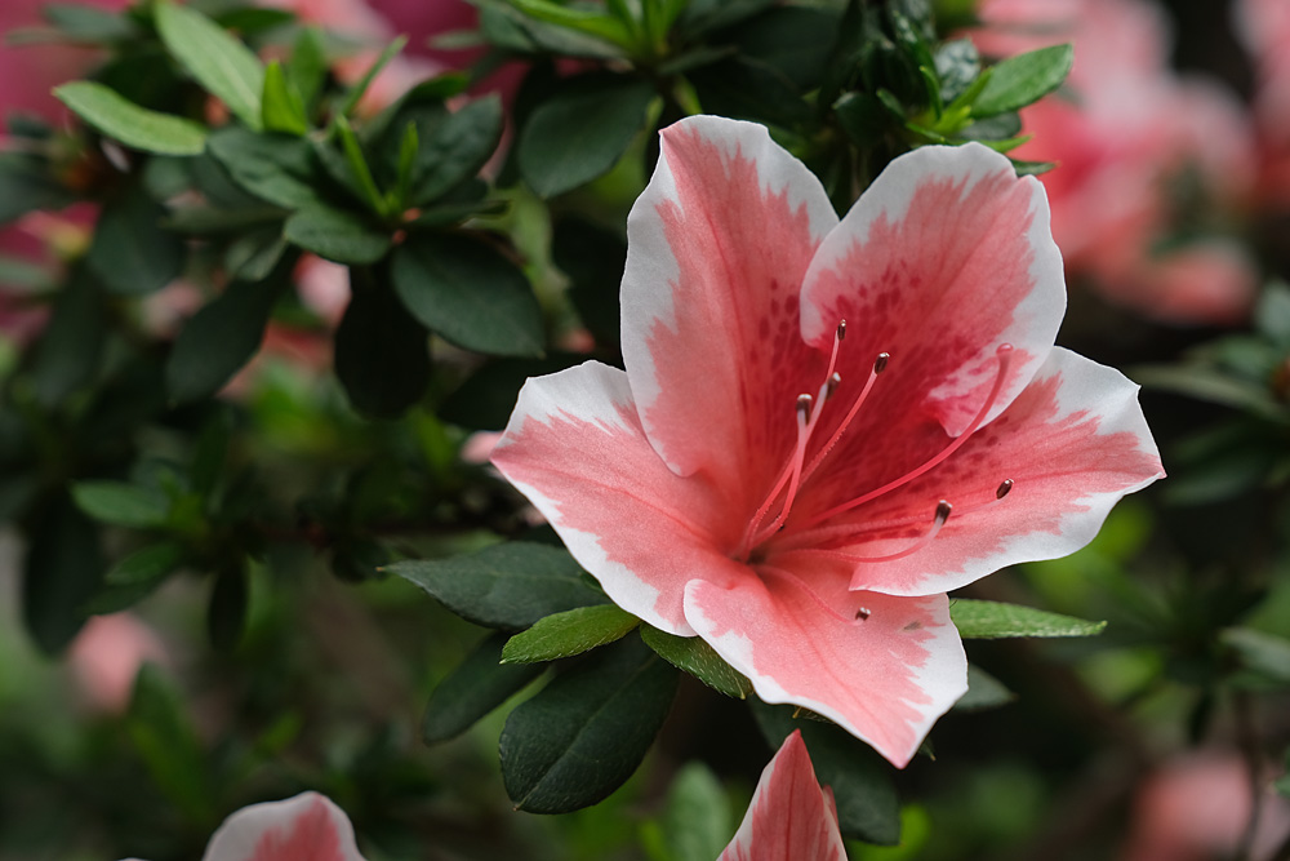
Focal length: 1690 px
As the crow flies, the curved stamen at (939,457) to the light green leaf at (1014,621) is 1.9 cm.
